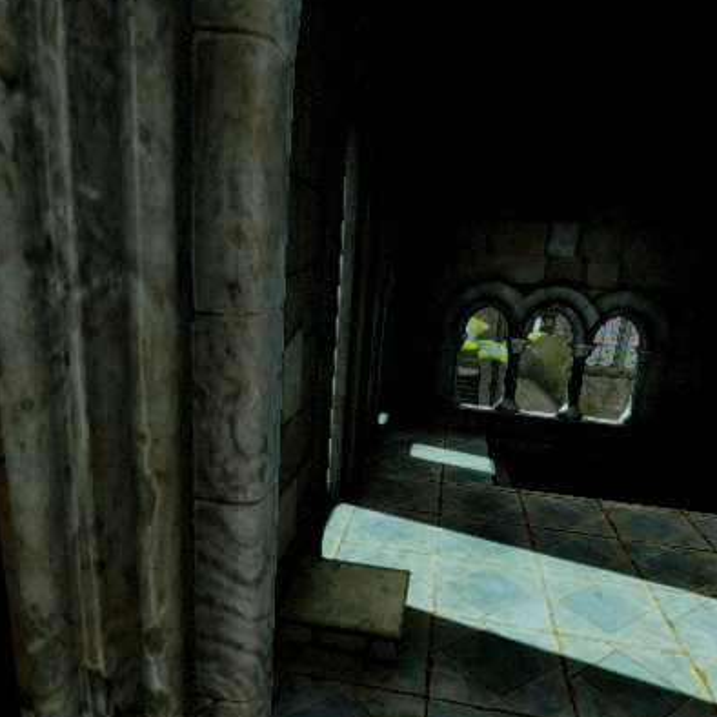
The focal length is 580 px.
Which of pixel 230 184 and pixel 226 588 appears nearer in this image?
pixel 230 184

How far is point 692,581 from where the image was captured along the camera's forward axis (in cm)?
528

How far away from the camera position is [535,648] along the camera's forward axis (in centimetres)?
414

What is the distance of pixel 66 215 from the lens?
0.71 metres

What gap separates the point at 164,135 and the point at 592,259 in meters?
8.98

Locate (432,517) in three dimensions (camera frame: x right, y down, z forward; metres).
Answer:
(0.80, 1.76, 6.21)

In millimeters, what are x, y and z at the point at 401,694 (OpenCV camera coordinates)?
(278, 2192, 3567)

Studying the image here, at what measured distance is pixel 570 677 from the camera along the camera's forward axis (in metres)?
3.85

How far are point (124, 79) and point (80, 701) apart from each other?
0.88 meters

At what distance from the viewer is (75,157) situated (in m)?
0.71

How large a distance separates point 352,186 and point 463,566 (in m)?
3.76

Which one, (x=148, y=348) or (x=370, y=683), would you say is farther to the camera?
(x=370, y=683)

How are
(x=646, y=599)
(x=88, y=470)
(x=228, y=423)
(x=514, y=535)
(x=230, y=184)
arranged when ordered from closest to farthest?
(x=88, y=470) → (x=230, y=184) → (x=228, y=423) → (x=646, y=599) → (x=514, y=535)

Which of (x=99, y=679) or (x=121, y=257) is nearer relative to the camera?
(x=121, y=257)

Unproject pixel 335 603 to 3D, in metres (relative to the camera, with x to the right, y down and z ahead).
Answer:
(-0.16, 1.70, 3.84)

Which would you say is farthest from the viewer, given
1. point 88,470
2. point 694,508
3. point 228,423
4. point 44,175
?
point 694,508

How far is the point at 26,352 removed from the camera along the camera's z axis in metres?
0.71

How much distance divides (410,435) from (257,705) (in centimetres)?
814

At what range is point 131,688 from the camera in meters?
0.87

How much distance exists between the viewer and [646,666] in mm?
4030

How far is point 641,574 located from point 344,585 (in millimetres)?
3082

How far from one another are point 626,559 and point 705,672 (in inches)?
63.3

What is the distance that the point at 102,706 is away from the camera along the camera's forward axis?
0.84 meters
